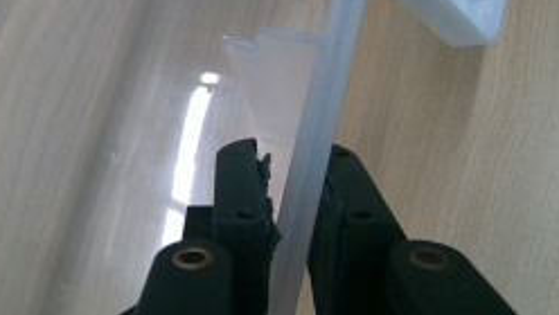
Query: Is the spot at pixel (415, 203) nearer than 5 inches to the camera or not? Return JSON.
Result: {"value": false}
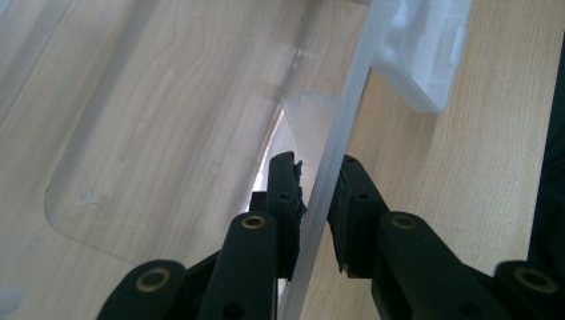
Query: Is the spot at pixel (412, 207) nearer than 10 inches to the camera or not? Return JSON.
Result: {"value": true}
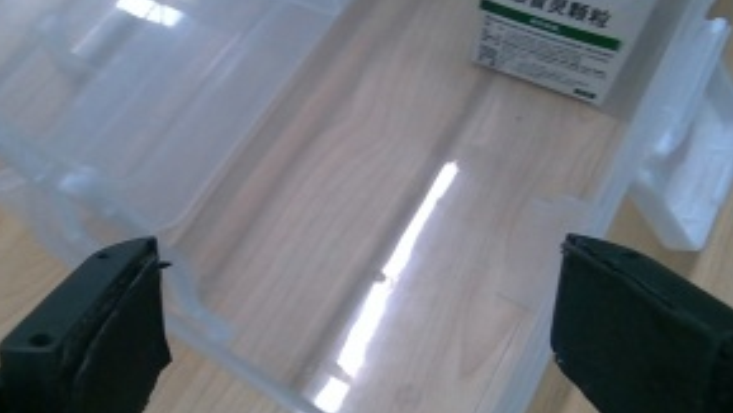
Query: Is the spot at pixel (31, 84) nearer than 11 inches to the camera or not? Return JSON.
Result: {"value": false}
